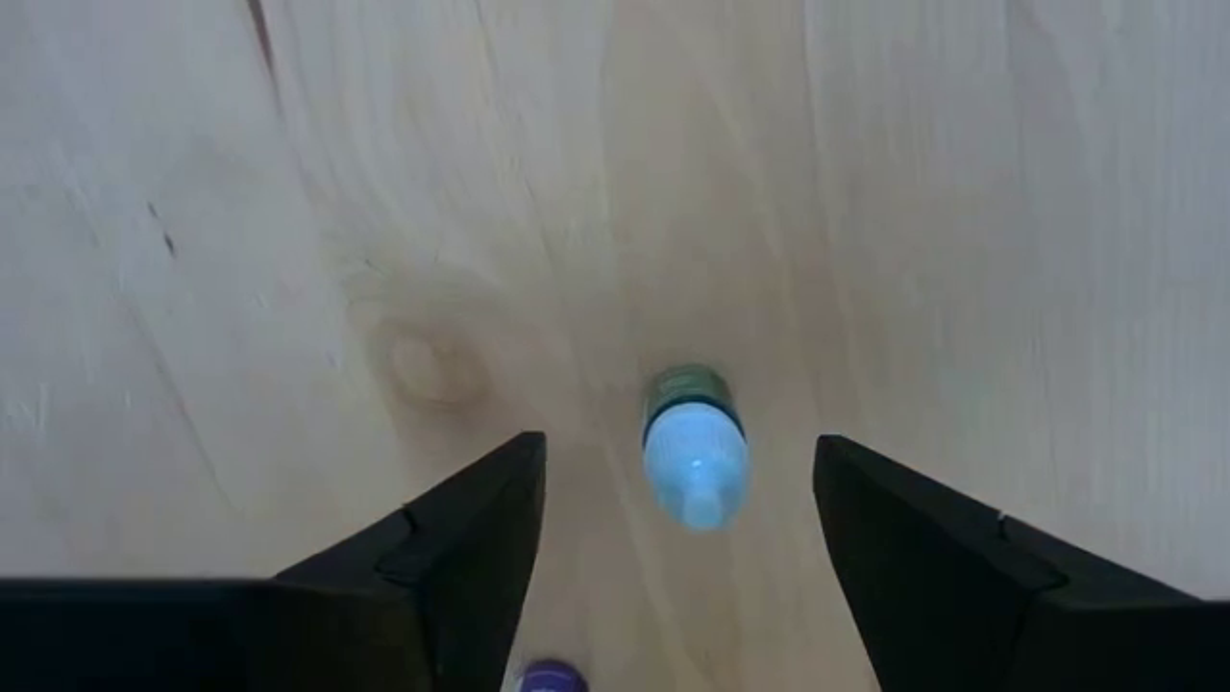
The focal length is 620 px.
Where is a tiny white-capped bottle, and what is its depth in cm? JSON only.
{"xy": [694, 429], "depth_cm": 10.5}
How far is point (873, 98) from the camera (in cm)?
11.7
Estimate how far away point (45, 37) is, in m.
0.124
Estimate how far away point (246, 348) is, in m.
0.139
